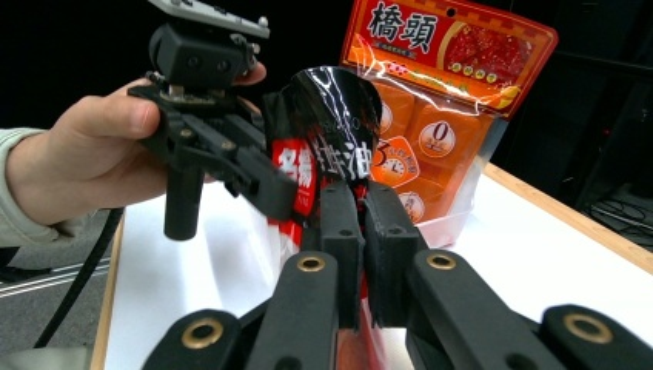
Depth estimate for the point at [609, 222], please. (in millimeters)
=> Estimated at 1560 mm.
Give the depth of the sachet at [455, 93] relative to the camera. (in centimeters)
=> Depth: 33.2 cm.
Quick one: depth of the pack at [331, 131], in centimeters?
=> Depth: 12.1 cm.
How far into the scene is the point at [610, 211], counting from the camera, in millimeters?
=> The camera is 1626 mm from the point at [610, 211].
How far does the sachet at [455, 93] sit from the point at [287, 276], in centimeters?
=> Best guess: 31.8 cm.
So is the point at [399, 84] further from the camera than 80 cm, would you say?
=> Nope.
